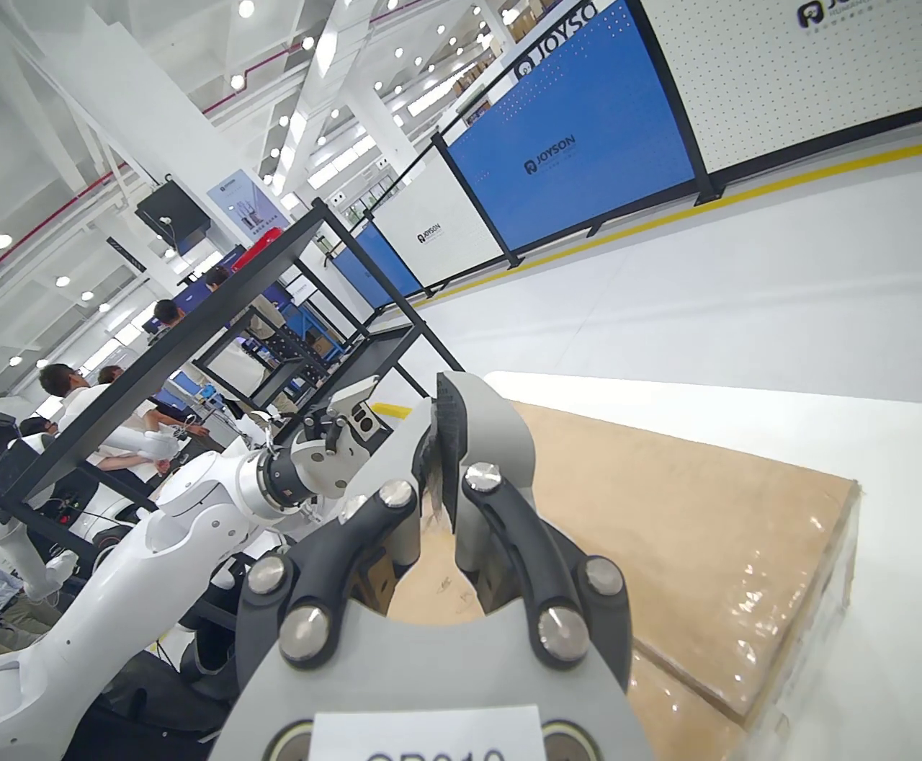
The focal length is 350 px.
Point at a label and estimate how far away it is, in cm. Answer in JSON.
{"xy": [481, 733], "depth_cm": 4.5}
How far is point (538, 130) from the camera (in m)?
1.843
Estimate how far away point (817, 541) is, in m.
0.143
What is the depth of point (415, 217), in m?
2.783
